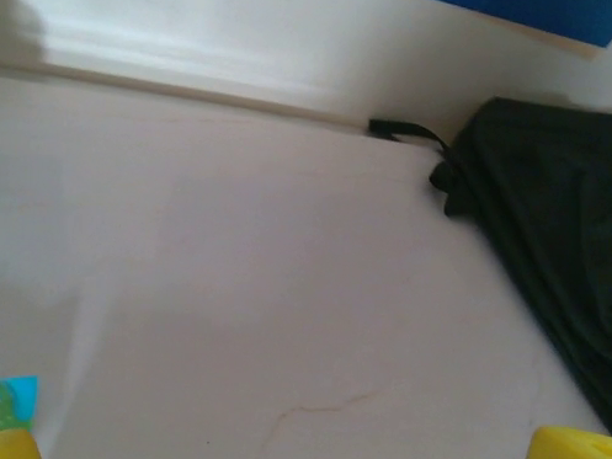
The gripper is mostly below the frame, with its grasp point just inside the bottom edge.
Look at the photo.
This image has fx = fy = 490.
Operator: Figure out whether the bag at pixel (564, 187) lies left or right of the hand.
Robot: Right.
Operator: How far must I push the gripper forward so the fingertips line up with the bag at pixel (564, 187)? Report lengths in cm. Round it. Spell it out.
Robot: Thirty-four centimetres.
